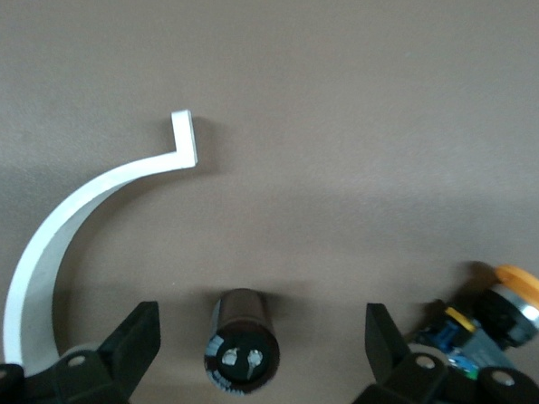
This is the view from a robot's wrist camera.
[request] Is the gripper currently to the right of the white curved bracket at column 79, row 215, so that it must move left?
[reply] Yes.
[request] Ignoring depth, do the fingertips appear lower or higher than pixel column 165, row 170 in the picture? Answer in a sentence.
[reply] The fingertips are lower in the picture.
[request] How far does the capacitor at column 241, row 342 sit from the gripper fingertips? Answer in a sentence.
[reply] The straight-line distance between the gripper tips and the capacitor at column 241, row 342 is 33 mm.
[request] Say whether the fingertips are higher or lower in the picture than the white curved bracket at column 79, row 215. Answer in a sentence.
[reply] The fingertips are lower in the picture.
